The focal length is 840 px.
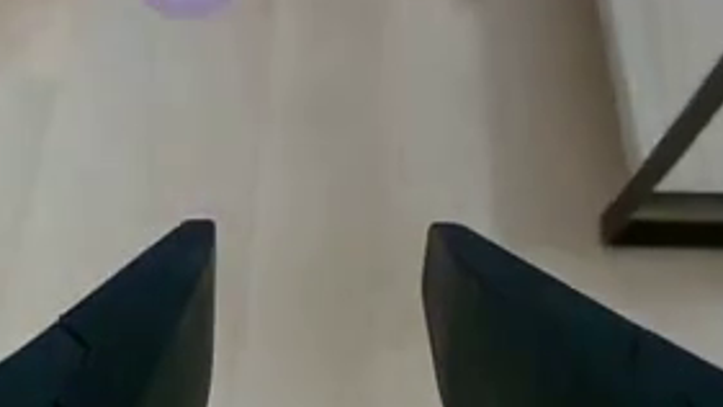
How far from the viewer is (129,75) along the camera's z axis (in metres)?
0.364

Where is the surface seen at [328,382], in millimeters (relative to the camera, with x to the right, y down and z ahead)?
(-13, 63, 307)

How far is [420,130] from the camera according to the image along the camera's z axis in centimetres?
35.8

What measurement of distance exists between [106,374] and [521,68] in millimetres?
329

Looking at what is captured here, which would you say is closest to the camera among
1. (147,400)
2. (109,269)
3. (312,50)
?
(147,400)

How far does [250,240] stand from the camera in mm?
331

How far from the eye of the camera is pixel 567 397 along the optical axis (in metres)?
0.072

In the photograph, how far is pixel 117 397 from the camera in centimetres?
6.2

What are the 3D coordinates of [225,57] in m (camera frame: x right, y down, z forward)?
(-0.062, -0.066, 0.371)

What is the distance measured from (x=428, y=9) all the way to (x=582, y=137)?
0.299 feet

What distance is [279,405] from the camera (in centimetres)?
30.2

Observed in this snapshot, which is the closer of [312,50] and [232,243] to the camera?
[232,243]

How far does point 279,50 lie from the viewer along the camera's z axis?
14.71 inches

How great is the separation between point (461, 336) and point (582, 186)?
266 mm

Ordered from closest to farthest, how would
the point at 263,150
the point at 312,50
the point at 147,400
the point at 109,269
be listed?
the point at 147,400
the point at 109,269
the point at 263,150
the point at 312,50

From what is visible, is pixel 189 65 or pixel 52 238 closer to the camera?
pixel 52 238

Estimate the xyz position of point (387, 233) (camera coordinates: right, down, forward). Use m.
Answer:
(0.009, 0.011, 0.335)

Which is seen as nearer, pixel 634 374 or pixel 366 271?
pixel 634 374

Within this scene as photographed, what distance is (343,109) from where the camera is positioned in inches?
14.18

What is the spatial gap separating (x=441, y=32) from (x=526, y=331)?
31.6cm

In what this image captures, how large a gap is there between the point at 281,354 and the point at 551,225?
0.117 m

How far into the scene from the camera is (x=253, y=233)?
13.07 inches

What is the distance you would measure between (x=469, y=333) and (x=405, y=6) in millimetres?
313
